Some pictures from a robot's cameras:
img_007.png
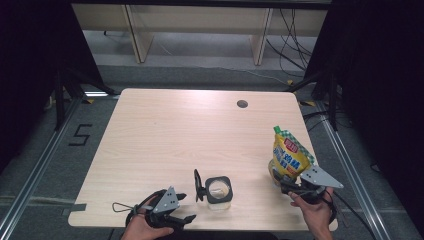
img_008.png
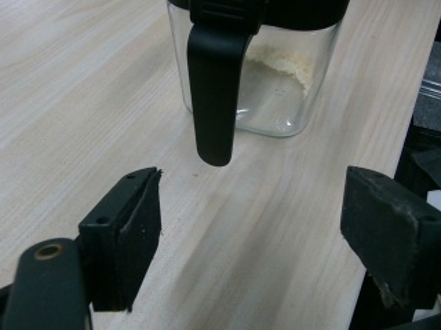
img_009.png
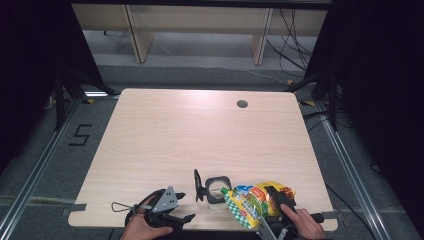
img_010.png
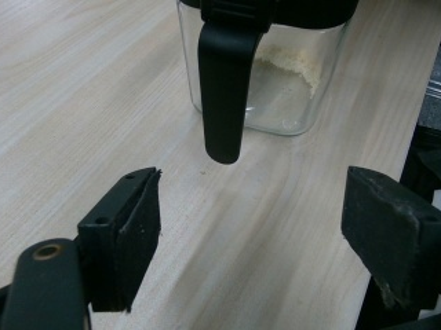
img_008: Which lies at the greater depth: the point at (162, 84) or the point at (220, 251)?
The point at (162, 84)
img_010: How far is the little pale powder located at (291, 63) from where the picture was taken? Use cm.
12.3 cm
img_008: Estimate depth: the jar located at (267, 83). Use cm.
13.2 cm
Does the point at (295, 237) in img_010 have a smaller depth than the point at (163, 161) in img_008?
Yep
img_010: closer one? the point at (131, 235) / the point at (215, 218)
The point at (131, 235)
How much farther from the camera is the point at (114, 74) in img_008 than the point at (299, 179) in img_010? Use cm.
4.6 cm
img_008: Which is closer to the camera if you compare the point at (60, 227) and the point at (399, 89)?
The point at (60, 227)
